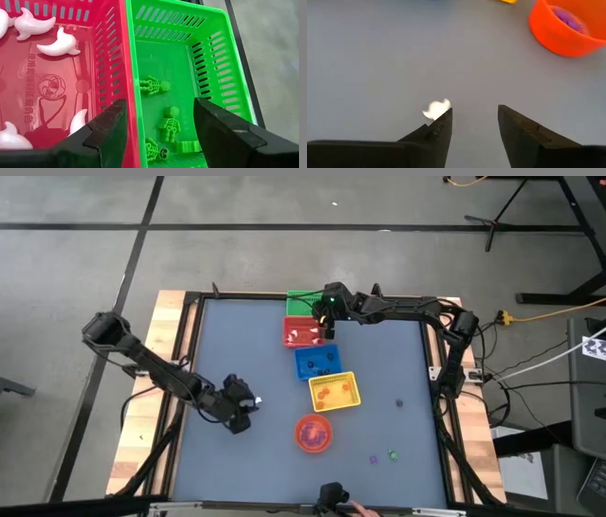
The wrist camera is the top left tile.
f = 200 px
Is the spot at pixel (x=298, y=46) further away from the camera than the spot at pixel (x=171, y=126)?
a: No b: Yes
Answer: b
Is the spot at pixel (x=99, y=70) further away from the camera than the spot at pixel (x=287, y=50)?
a: Yes b: No
Answer: b
Is the spot at pixel (x=36, y=103) further away from the camera than the spot at pixel (x=64, y=28)?
a: No b: Yes
Answer: a
Say the depth of the spot at pixel (x=272, y=45).
a: 1667 millimetres b: 543 millimetres c: 951 millimetres d: 2923 millimetres
Answer: a
How far would I have to move to get from the spot at pixel (x=99, y=70) to the spot at pixel (x=298, y=46) in a straight line?
a: 2150 millimetres b: 569 millimetres c: 4180 millimetres d: 1106 millimetres
Answer: a
